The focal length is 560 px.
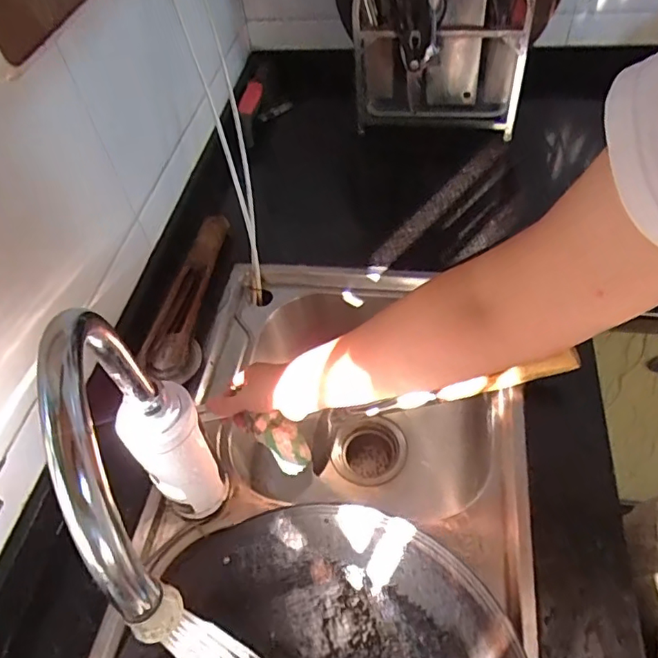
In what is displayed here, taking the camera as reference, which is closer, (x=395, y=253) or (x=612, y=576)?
(x=612, y=576)

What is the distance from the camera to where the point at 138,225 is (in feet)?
2.40

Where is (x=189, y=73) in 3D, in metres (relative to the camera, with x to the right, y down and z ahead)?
(-0.209, -0.384, 0.830)

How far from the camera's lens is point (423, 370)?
1.566 ft

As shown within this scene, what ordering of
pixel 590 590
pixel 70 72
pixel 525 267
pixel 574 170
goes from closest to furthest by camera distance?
pixel 525 267 < pixel 590 590 < pixel 70 72 < pixel 574 170

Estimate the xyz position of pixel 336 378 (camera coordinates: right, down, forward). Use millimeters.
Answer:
(7, 46, 513)

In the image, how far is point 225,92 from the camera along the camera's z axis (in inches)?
36.69

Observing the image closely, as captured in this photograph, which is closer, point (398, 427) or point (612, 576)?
point (612, 576)

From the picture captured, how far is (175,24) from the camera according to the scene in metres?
0.67

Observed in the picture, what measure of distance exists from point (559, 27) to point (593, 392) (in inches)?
26.54

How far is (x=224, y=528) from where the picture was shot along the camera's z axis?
58.8cm

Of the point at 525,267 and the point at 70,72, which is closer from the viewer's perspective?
the point at 525,267

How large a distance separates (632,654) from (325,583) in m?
0.28

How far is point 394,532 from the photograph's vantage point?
54.5cm

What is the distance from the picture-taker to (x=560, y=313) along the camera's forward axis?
15.07 inches

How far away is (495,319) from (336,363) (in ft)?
0.52

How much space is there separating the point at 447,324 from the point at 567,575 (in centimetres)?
27.4

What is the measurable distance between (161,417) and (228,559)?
0.645 ft

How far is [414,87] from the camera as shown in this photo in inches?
33.91

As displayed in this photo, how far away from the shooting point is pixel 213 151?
881mm

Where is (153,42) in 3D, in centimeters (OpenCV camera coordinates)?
(-21.6, -35.3, 68.1)

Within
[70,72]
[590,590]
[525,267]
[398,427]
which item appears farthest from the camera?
[398,427]

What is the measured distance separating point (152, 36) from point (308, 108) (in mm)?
409
